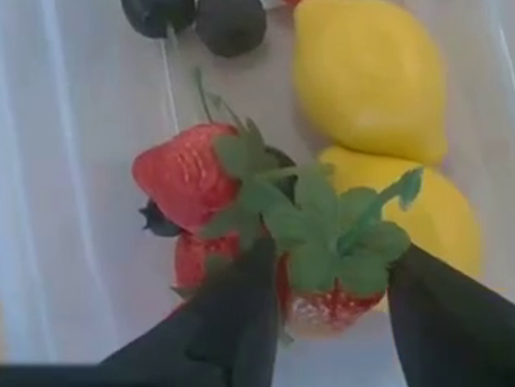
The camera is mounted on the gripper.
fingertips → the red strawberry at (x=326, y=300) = 1.0 centimetres
